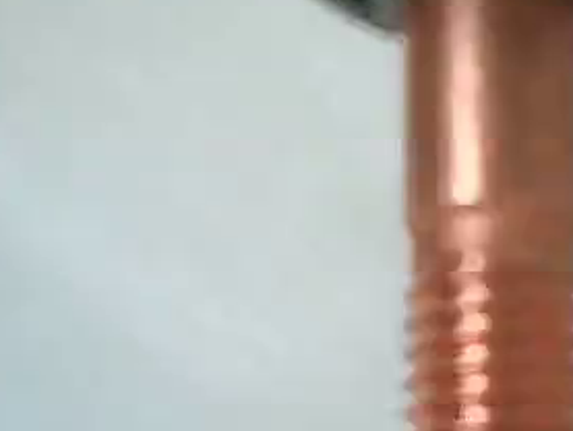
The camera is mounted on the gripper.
### How far is the spot at 199,270 from where the picture was taken in mm?
158mm

### How far is the spot at 311,195 from where the picture was taken in mm?
154mm

### How far is the spot at 207,193 from where the picture was taken in mm?
150mm

### How far is the spot at 391,249 from where the picture was taken in mm?
164mm

### How far is the spot at 102,100 from where the picture was taken in mm?
137mm

